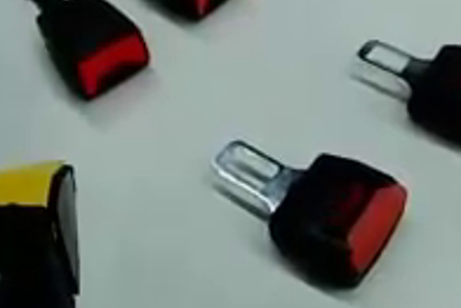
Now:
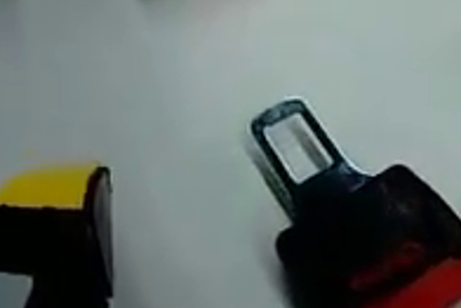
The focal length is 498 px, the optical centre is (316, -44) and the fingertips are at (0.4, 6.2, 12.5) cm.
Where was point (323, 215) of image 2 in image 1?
[289, 192]
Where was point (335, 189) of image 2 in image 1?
[289, 180]
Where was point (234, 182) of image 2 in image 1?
[211, 206]
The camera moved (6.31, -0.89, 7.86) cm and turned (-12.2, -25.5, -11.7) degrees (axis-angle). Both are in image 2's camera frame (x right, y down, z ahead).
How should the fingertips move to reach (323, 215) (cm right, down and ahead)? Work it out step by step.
In image 1: (289, 192)
Lens distortion: too large to triangulate
Depth ≈ 13.2 cm
Right of the camera ≈ 0.2 cm
Down from the camera ≈ 7.6 cm
Offset = (right, down, depth) - fingertips = (0.2, 7.6, 13.2) - (0.4, 6.2, 12.5) = (-0.2, 1.4, 0.7) cm
Would the fingertips close on that exact spot? maybe
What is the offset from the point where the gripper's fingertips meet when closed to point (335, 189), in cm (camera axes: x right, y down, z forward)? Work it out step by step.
In image 1: (289, 180)
Lens distortion: noticeable, but triangulation still works here
Without the rotation = (289, 180) rotated by (12.2, 25.5, 11.7) degrees = (478, 83)
Parallax in x = 478 - 335 = 143 px
Pixels from centre = 478 - 316 = 162 px
Depth = (focal length * move right - pixels from centre * move ahead) / parallax = (498 * 6.31 - 162 * 7.86) / 143 = (3142.38 - 1273.32) / 143 = 1869.06 / 143 = 13.1 cm
Right of the camera ≈ 0.5 cm
Down from the camera ≈ 6.6 cm
Offset = (right, down, depth) - fingertips = (0.5, 6.6, 13.1) - (0.4, 6.2, 12.5) = (0.1, 0.4, 0.6) cm
Would the fingertips close on that exact spot? maybe
